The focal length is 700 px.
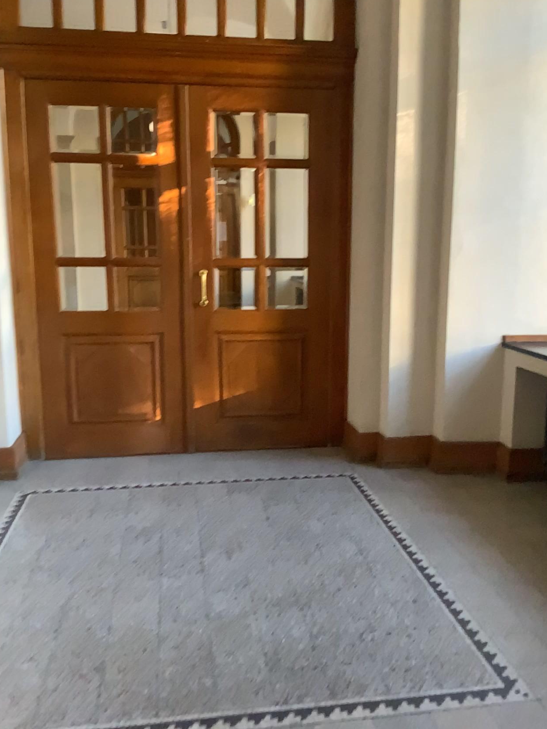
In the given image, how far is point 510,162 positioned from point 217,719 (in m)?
3.67

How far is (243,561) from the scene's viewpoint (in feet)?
11.4

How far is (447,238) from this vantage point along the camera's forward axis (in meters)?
4.62

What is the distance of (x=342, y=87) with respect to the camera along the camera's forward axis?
16.1 feet

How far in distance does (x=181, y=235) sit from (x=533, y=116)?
246 cm

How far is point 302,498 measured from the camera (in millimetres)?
4331

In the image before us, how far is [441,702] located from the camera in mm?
2426

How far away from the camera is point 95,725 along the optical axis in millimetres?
2313

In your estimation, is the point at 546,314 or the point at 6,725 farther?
the point at 546,314

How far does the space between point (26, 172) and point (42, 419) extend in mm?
1702

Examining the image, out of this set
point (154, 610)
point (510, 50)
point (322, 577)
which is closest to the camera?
point (154, 610)

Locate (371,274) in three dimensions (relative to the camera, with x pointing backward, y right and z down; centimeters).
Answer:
(-483, 68, -62)

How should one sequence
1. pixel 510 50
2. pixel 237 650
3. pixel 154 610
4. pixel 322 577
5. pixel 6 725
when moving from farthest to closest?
pixel 510 50 → pixel 322 577 → pixel 154 610 → pixel 237 650 → pixel 6 725

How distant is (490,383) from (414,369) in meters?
0.51

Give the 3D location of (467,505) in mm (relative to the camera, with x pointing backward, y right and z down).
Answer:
(-4231, 1169, 847)

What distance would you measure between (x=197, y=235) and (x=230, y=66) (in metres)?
1.16

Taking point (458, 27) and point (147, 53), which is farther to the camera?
point (147, 53)

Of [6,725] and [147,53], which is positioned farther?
[147,53]

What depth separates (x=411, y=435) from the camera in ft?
16.1

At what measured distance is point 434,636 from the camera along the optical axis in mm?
2823

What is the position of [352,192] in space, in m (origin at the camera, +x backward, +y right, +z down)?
(-4.93, 0.56, -1.22)

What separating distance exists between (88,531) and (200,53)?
3175 mm

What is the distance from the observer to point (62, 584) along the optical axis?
128 inches
